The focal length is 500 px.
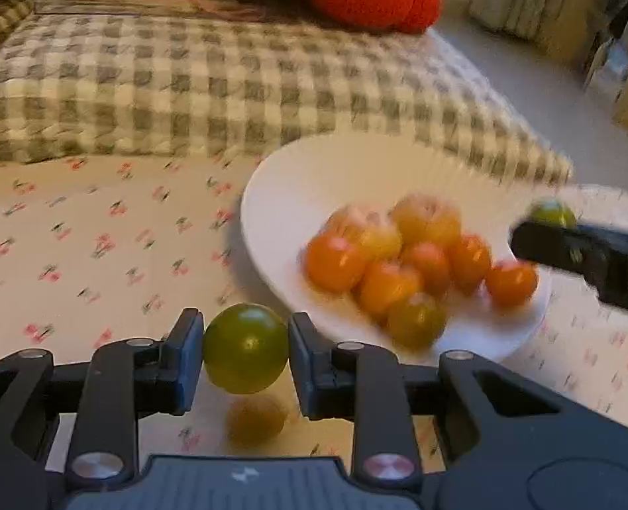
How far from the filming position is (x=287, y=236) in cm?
31.0

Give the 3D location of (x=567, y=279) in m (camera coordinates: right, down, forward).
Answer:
(0.223, 0.026, 0.392)

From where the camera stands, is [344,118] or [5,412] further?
[344,118]

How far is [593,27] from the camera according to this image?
6.562 feet

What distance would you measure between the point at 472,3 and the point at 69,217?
240.5 cm

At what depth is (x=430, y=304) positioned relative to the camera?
0.26m

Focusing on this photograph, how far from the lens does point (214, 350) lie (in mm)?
147

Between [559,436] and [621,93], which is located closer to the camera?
[559,436]

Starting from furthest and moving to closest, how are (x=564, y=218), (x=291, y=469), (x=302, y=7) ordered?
1. (x=302, y=7)
2. (x=564, y=218)
3. (x=291, y=469)

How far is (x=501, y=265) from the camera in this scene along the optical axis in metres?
0.30

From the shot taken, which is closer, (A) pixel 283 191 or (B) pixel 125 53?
(A) pixel 283 191

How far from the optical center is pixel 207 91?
374mm

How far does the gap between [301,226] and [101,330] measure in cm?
14.4

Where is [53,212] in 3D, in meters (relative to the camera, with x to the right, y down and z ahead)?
(-0.184, -0.028, 0.314)

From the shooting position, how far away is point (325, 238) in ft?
0.93

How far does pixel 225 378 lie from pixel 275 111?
288 millimetres

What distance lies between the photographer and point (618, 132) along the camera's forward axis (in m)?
1.66

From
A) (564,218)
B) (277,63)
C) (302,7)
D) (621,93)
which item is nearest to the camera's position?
(564,218)

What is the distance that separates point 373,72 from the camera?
16.94 inches

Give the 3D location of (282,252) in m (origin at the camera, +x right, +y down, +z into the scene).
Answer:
(-0.019, -0.001, 0.295)

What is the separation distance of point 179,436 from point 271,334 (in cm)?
12.4

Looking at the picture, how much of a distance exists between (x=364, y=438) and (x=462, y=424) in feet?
0.07

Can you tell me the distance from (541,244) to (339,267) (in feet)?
0.39
